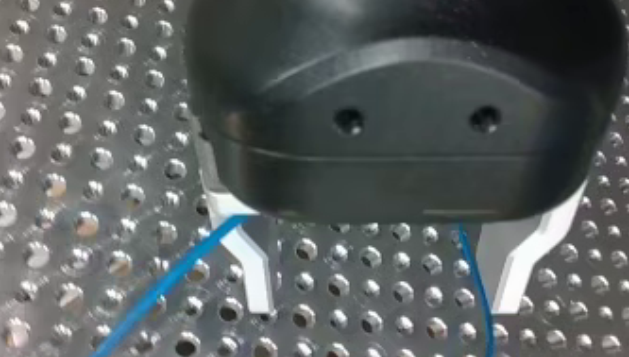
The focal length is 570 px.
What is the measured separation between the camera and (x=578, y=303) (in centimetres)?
26.4

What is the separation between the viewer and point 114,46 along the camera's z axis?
0.801 feet

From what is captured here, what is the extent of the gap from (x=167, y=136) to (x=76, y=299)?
72 mm

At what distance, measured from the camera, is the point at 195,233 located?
226 millimetres

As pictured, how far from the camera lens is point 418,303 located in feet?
0.79

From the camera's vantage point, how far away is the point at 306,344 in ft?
0.73

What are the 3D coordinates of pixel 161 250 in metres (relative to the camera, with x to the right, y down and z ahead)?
(-0.059, 0.028, 0.220)

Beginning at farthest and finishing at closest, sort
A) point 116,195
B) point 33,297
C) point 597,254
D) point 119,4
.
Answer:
point 597,254, point 119,4, point 116,195, point 33,297

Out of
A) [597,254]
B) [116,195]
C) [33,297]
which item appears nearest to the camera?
[33,297]

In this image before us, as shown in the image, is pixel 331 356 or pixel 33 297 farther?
pixel 331 356

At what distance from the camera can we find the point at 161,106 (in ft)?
0.79

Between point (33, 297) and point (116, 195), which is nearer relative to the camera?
point (33, 297)

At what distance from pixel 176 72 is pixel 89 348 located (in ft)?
0.38

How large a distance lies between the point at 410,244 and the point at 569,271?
3.21 inches

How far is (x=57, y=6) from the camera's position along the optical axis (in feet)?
0.80

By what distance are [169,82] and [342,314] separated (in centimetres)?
12.1

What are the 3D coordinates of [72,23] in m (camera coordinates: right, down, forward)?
(-0.100, -0.064, 0.242)

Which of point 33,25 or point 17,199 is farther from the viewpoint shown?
point 33,25

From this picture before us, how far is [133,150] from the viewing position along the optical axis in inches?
9.08

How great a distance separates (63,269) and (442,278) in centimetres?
15.3

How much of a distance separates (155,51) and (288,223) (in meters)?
0.09

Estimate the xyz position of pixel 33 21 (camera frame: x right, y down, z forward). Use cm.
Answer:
(-11.4, -6.3, 23.7)

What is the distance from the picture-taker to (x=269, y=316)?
22.2 cm
